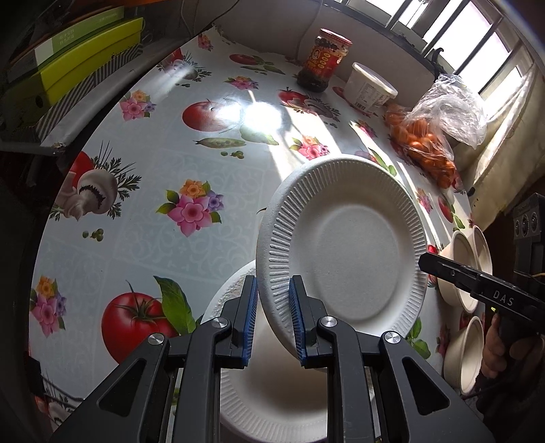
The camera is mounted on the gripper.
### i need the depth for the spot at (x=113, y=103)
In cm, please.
24.2 cm

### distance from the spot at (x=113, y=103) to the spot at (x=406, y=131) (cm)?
58.5 cm

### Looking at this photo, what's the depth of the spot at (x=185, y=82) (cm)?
25.4 cm

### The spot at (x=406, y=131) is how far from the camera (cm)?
34.9 cm

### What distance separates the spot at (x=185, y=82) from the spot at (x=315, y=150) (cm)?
23.4 cm

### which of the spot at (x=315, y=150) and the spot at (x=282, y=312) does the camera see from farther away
the spot at (x=315, y=150)

